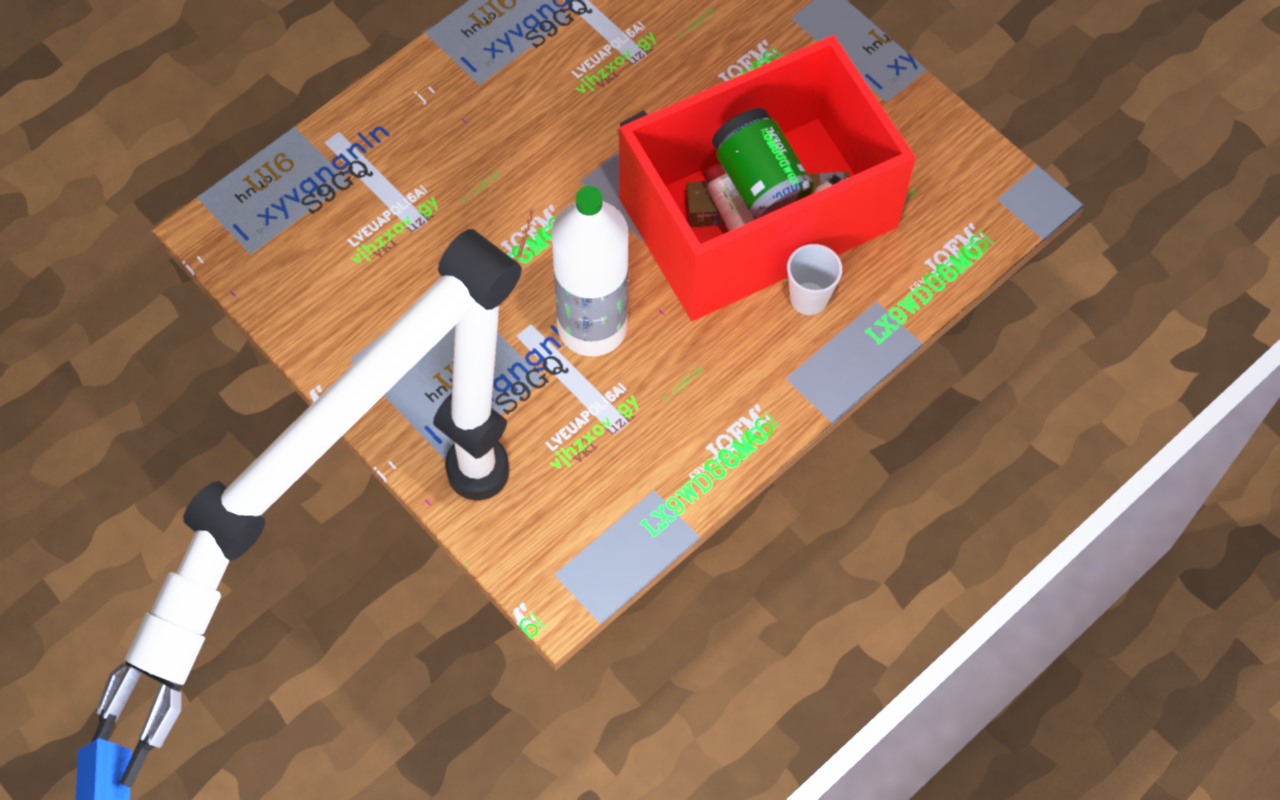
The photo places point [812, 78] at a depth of 2.51 m.
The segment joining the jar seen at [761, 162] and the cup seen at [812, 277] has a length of 0.19 m.
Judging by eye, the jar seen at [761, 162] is 2.38 m from the camera.
